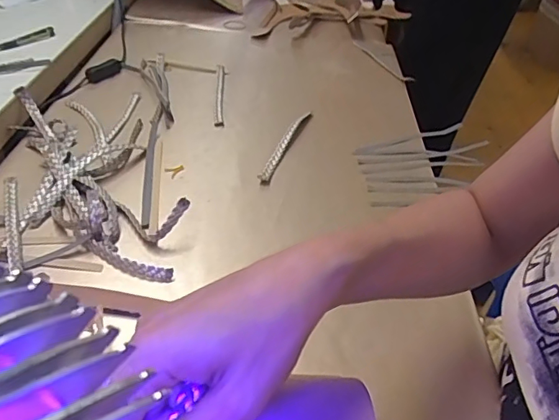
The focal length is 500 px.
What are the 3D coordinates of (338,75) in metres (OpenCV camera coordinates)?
(0.100, -0.229, 0.846)

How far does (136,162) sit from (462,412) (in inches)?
17.44

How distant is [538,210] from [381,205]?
257mm

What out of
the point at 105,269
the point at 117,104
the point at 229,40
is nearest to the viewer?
the point at 105,269

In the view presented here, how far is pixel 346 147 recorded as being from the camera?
0.703 metres

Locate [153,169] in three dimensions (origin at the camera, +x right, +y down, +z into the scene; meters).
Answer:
(-0.152, -0.049, 0.595)

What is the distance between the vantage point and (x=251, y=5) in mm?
1088

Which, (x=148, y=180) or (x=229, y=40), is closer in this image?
(x=148, y=180)

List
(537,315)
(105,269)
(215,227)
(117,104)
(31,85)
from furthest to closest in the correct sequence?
(117,104) → (31,85) → (215,227) → (105,269) → (537,315)

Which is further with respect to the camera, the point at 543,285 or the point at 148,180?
the point at 148,180

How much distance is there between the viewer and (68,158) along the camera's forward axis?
1.860 ft

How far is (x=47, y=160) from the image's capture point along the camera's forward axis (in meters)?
0.558

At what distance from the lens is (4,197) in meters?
0.531

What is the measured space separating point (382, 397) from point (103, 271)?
0.279 meters

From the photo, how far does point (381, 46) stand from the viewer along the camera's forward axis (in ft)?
3.135

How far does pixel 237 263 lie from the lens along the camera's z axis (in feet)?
1.644

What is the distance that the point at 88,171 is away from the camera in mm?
561

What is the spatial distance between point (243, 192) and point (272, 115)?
0.191 m

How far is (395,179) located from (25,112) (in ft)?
1.601

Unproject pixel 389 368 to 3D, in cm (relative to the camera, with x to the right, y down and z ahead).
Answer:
(9.1, 13.1, 40.9)

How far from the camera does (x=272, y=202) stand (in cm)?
57.2

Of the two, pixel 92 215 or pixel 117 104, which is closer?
pixel 92 215

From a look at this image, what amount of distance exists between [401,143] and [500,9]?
704 mm
